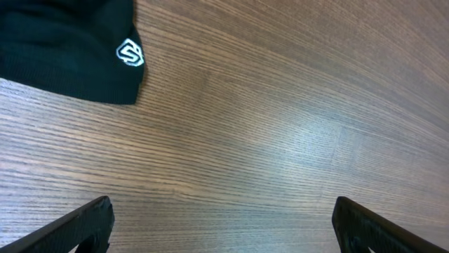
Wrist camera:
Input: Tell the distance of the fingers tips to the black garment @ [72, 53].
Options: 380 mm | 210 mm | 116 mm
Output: 116 mm
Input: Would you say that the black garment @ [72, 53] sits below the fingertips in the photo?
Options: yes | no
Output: no
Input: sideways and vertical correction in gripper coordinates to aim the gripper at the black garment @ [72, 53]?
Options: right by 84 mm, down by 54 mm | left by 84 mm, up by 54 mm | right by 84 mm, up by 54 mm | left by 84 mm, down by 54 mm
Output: left by 84 mm, up by 54 mm
